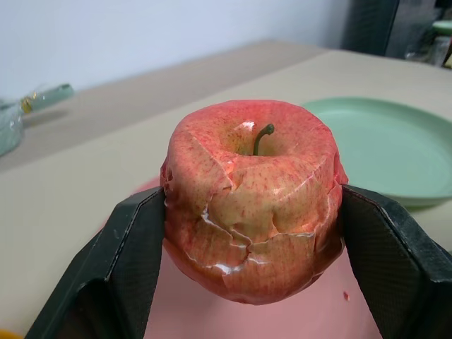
Q: Compared to 98 millimetres, is the apple wider?
A: no
